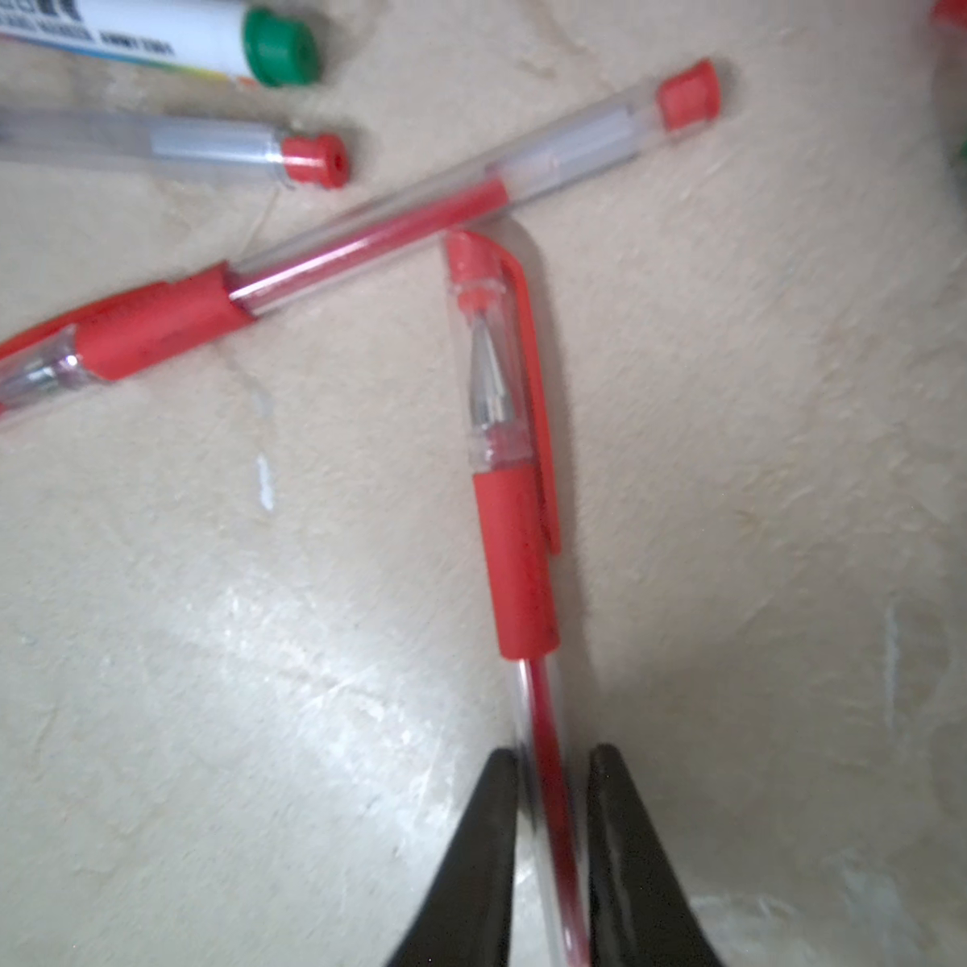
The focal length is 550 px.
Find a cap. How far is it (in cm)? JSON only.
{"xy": [280, 42], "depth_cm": 8.7}
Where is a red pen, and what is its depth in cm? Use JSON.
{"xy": [489, 290], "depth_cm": 9.0}
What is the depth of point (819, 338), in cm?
9.0
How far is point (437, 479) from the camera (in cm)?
9.8
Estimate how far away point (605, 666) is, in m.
0.097
